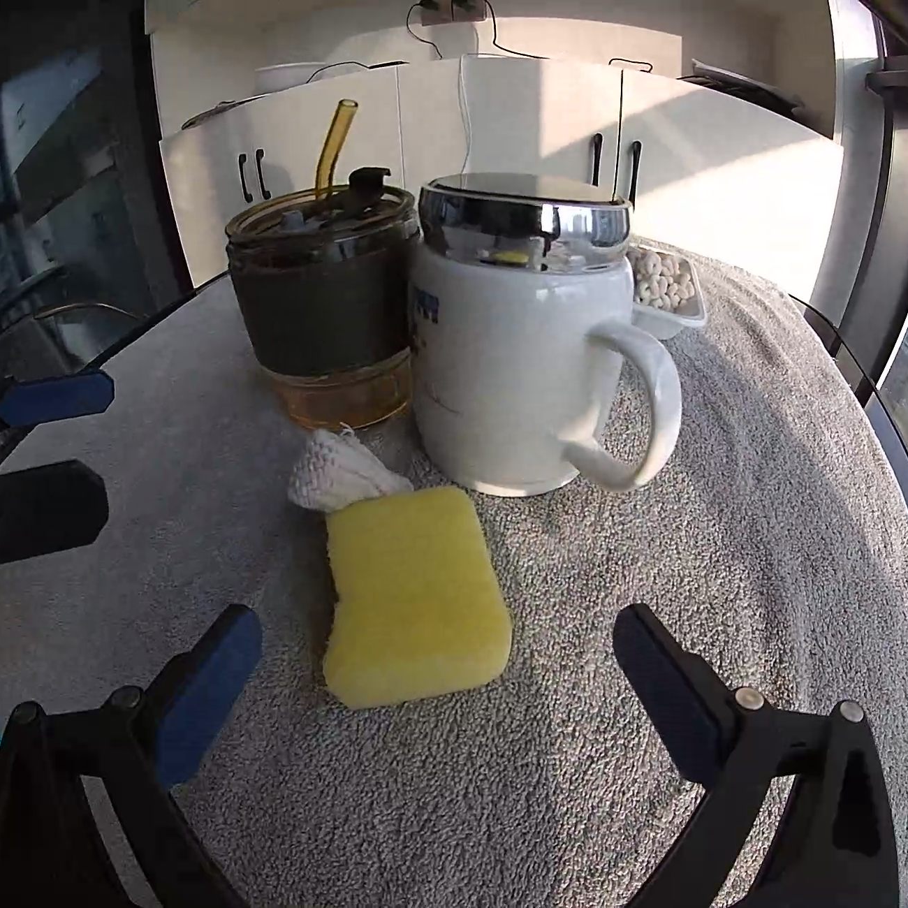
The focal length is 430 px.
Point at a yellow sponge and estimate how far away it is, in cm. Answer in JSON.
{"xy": [420, 619], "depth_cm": 12.0}
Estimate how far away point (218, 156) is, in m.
0.714
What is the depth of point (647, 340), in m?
0.116
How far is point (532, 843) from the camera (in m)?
0.093
